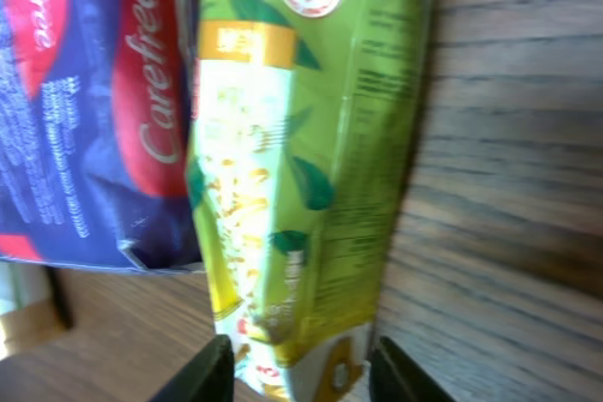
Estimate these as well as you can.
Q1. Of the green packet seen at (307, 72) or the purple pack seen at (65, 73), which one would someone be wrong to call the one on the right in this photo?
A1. the purple pack

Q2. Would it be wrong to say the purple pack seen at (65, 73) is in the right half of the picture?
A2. yes

